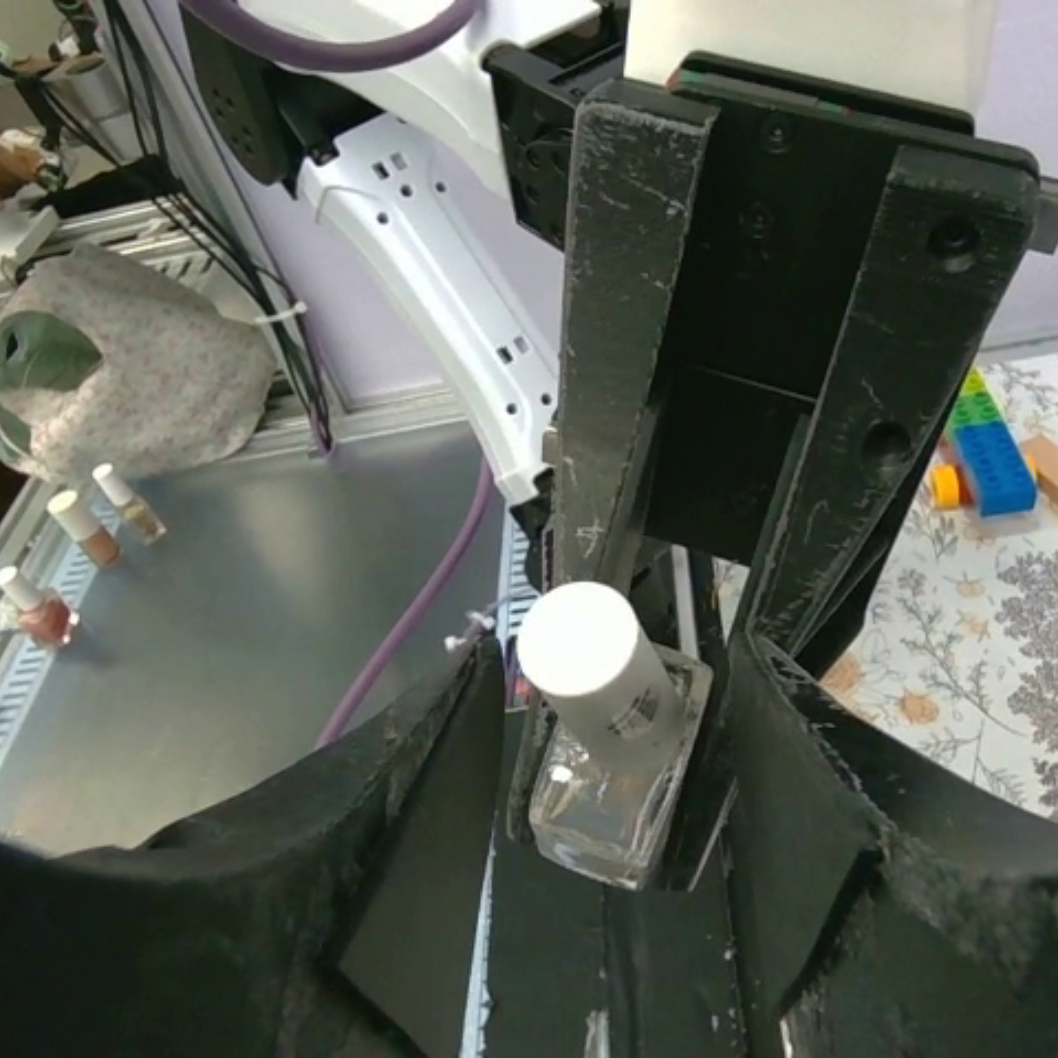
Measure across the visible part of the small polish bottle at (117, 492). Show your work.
True span ≈ 7.2 cm
Edge pixels: (95, 468), (159, 538)
Span in the image = √((159 - 95)² + (538 - 468)²) = 95 px
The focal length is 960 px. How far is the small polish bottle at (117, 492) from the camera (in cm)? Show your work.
Depth = focal length · true span / span in the image = 960 · 7.2 / 95 = 72.8 cm
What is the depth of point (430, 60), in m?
0.315
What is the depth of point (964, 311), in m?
0.143
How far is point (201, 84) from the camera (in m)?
0.450
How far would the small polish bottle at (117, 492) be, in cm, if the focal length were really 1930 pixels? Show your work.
Depth = focal length · true span / span in the image = 1930 · 7.2 / 95 = 146.3 cm
